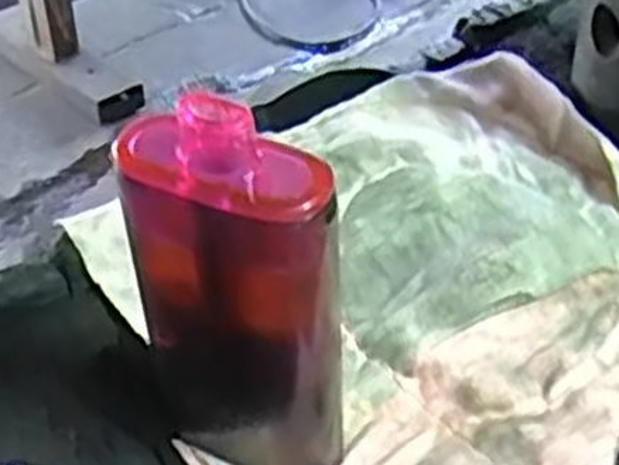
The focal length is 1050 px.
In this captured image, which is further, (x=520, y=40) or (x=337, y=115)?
(x=520, y=40)

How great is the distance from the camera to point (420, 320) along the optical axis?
0.909 feet

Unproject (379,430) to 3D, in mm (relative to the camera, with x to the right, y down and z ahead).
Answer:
(18, 50, 266)

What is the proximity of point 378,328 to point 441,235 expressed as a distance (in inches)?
1.63

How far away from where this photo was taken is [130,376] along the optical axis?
28.2cm

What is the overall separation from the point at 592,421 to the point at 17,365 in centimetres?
15.2

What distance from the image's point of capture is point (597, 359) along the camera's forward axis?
27.5cm

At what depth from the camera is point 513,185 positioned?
1.052 ft

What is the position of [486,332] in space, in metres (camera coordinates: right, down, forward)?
(0.046, 0.026, 0.280)

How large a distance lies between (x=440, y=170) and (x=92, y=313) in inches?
4.50

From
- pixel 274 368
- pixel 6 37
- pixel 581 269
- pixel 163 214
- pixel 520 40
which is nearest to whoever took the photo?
pixel 163 214

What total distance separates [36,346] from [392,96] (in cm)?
14.6

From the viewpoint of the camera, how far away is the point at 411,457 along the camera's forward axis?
26.1cm

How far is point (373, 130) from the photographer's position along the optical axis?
1.105 feet

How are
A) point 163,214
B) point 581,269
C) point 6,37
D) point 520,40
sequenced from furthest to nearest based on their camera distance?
point 6,37, point 520,40, point 581,269, point 163,214

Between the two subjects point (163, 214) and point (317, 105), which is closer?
point (163, 214)

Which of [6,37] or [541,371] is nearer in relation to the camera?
[541,371]

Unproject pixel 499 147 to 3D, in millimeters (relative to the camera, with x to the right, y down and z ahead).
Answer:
(61, -27, 344)

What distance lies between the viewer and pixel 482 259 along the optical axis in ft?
0.962

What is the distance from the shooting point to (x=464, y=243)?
302mm

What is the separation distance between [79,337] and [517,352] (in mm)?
120

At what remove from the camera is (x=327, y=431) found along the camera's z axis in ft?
0.845

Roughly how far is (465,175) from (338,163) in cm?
3.9
